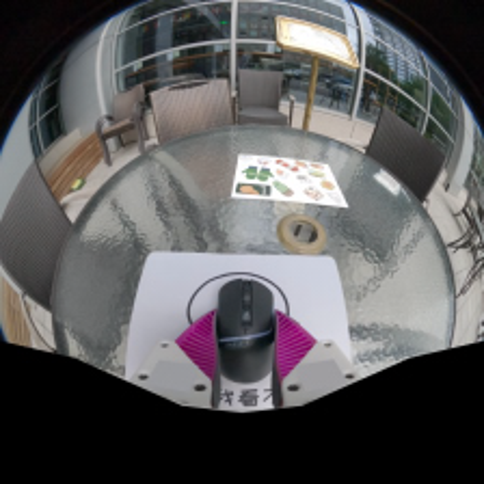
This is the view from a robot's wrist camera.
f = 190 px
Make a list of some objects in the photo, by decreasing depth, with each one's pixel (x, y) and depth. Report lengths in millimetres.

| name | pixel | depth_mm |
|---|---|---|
| brown wicker chair | [128, 106] | 1706 |
| brown wicker chair | [260, 91] | 1701 |
| brown wicker chair | [180, 111] | 898 |
| printed paper sheet | [312, 182] | 351 |
| beige round umbrella cap | [299, 232] | 275 |
| white mouse pad | [307, 288] | 224 |

